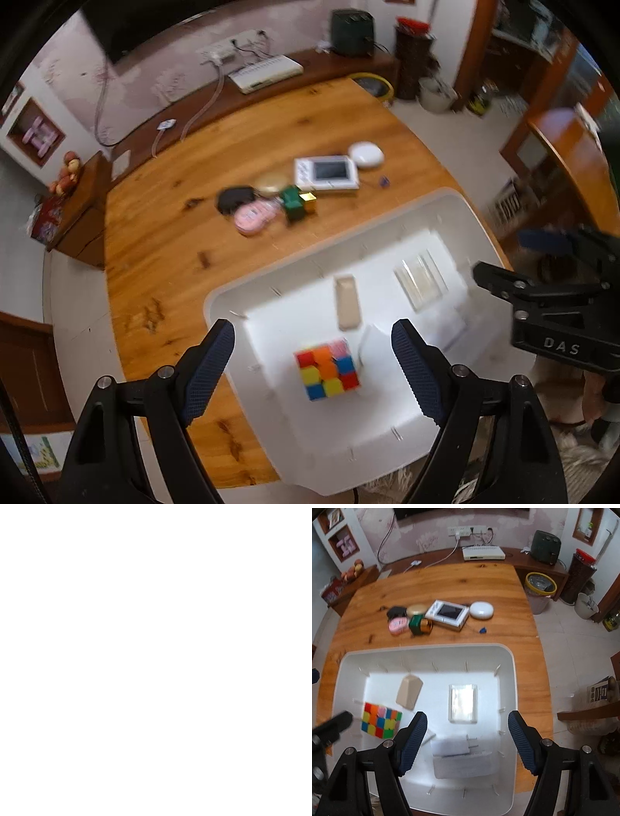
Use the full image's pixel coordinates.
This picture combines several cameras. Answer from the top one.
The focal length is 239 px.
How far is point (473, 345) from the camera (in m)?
0.208
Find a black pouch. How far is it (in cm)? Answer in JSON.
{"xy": [234, 198], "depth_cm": 32.1}
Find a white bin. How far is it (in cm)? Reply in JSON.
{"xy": [270, 287], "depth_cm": 25.6}
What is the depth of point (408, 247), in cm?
29.9
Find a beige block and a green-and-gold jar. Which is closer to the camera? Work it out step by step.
Beige block: at (346, 302), depth: about 24.7 cm
Green-and-gold jar: at (296, 202), depth: about 29.5 cm
Depths: 24.7 < 29.5
Closer: beige block
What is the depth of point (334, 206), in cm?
32.9
